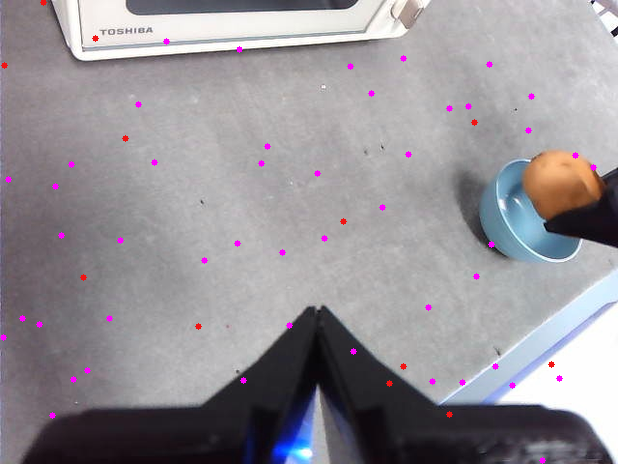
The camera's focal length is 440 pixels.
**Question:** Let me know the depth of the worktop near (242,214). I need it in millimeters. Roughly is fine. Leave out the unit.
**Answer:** 401

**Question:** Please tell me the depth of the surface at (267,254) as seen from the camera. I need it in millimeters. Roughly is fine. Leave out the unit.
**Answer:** 396

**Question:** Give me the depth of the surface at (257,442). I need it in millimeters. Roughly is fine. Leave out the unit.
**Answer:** 60

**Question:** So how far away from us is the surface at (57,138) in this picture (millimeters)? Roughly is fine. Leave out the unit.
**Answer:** 361

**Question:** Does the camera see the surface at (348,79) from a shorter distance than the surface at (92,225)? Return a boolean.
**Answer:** False

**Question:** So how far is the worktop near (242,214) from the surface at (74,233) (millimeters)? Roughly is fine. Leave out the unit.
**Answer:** 135

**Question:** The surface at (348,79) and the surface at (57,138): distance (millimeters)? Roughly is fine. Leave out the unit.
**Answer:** 308

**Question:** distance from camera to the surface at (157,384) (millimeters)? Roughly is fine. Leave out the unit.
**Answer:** 327

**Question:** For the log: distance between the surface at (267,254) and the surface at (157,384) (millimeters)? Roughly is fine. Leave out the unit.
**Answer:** 137

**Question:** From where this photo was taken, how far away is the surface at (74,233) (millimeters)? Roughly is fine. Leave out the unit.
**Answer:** 341

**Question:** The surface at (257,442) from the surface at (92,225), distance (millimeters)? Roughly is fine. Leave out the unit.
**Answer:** 335

